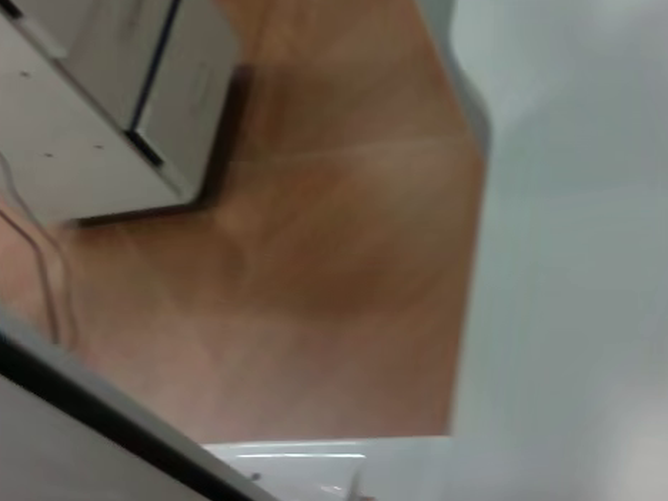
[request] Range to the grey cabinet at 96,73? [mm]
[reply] 1149 millimeters
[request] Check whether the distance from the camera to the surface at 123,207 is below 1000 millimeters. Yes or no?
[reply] no
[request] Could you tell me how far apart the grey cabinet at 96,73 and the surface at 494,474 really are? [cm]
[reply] 101.0 centimeters
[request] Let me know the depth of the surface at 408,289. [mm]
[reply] 1096 millimeters
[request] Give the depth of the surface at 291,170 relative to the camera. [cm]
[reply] 127.3 centimeters
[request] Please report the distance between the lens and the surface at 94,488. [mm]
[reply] 476 millimeters
